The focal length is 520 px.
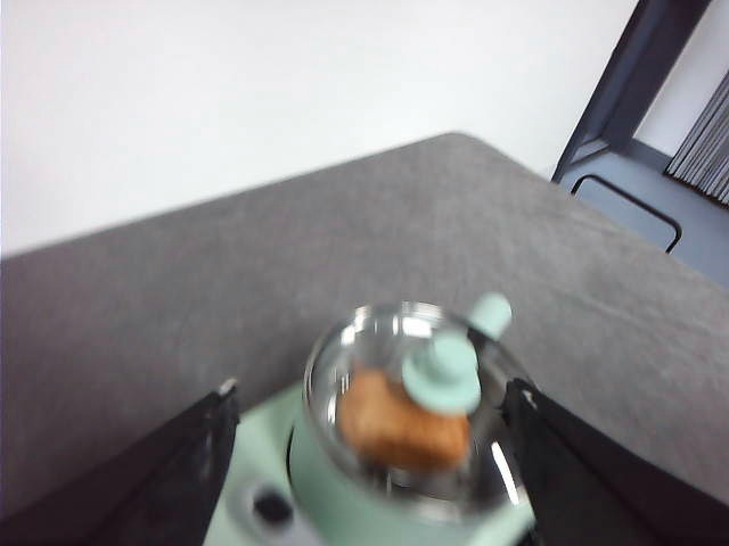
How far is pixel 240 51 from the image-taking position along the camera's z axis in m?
0.56

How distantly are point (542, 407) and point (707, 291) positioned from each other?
0.81 m

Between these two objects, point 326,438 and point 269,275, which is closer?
point 326,438

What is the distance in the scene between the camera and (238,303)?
53.7cm

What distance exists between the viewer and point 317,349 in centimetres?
33.4

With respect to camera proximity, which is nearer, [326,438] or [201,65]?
[326,438]

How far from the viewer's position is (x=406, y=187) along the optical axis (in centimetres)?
78.6

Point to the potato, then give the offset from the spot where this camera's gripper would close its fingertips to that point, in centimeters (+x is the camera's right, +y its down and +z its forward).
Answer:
[400, 414], offset (1.6, 5.8, 19.8)

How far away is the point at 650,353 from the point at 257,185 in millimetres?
545

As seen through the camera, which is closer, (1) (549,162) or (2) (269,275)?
(2) (269,275)

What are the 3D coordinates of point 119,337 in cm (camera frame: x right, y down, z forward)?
(-23.2, 5.8, 47.5)

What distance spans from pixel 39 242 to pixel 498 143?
2.970 ft

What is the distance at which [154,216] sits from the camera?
0.61 meters

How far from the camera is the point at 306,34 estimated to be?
608 millimetres

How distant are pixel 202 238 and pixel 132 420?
0.785ft

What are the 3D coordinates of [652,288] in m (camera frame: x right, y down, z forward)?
(0.396, 0.021, 0.739)

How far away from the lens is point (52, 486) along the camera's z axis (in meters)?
0.37

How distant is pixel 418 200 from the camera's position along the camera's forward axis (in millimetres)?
767
